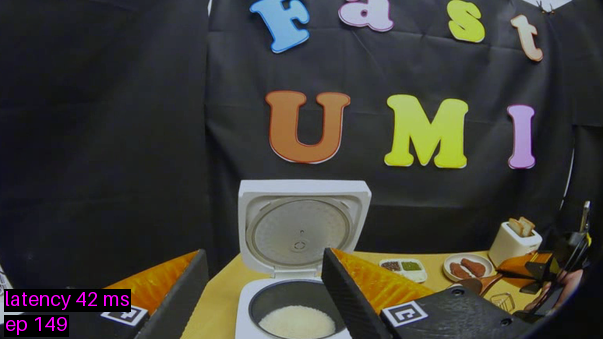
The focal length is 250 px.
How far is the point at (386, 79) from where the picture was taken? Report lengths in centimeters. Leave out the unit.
80.0
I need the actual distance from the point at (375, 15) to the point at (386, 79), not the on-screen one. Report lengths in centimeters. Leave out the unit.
30.6
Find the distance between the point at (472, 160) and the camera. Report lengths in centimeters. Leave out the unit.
76.7
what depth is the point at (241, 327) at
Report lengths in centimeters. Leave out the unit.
31.3
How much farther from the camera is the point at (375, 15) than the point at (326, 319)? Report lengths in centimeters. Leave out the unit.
33.3
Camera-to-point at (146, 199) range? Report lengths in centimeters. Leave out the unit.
67.7
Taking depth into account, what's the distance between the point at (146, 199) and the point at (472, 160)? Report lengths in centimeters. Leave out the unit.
114.0
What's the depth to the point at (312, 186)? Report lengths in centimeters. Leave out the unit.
40.3
